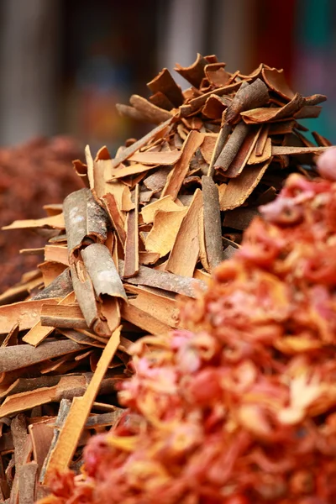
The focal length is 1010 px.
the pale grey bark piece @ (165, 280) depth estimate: 65.4 centimetres
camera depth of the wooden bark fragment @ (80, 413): 60.6 centimetres
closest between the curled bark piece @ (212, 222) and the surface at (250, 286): the surface at (250, 286)
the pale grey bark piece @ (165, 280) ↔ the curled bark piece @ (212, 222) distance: 5.3 centimetres
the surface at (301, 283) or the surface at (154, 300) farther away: the surface at (154, 300)
